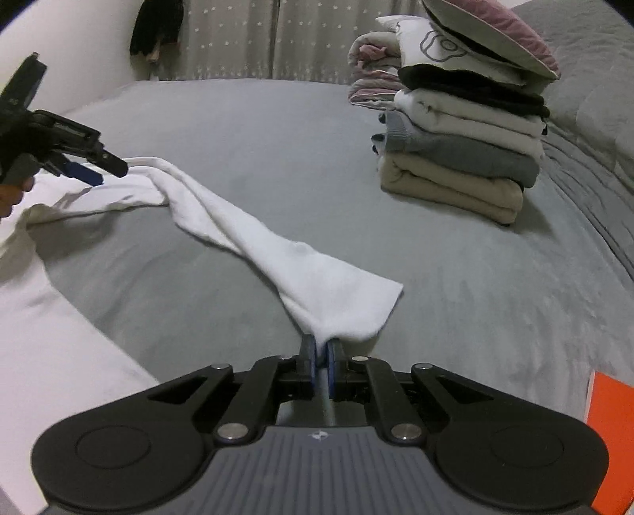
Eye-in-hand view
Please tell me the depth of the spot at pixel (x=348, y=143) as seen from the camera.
467 mm from the camera.
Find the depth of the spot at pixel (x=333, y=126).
Approximately 544 mm.
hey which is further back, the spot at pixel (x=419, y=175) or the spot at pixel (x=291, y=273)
I think the spot at pixel (x=419, y=175).
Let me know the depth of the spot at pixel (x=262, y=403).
The depth is 68 mm.
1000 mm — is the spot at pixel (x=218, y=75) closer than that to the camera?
no
